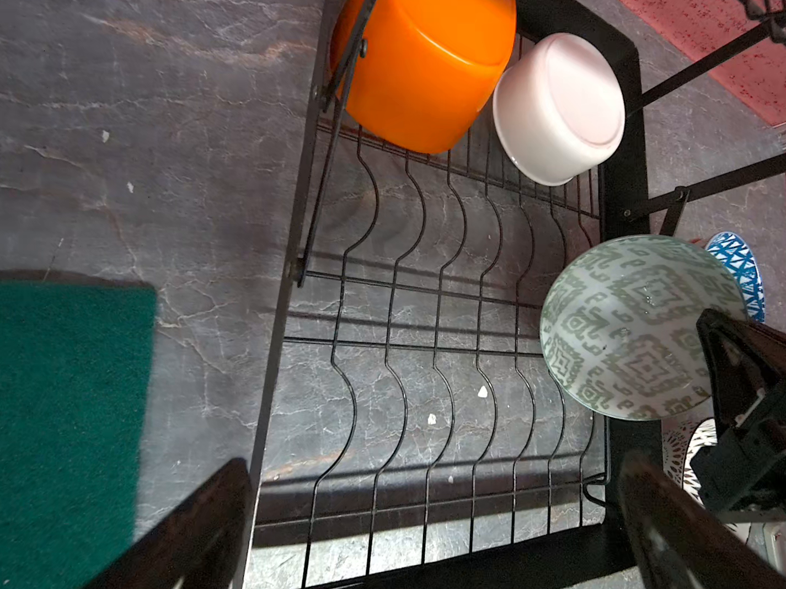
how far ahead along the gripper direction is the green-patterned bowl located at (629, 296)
0.167 m
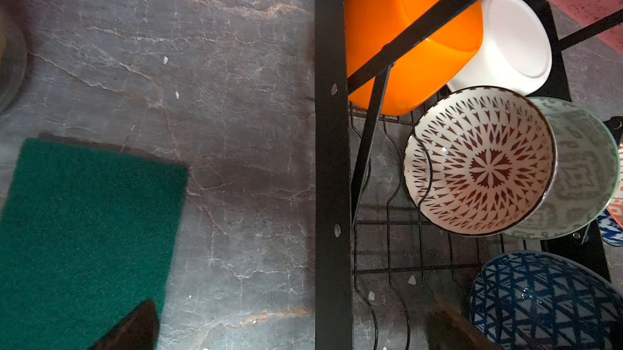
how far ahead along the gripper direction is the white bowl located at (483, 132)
0.168 m
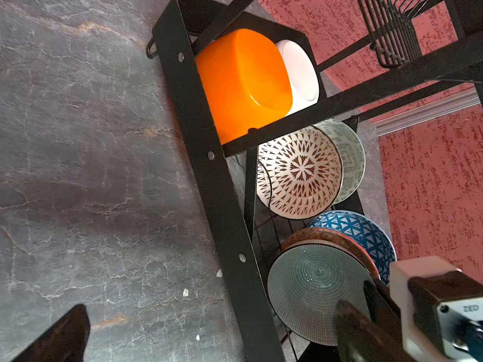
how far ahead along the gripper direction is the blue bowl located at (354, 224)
0.200 m
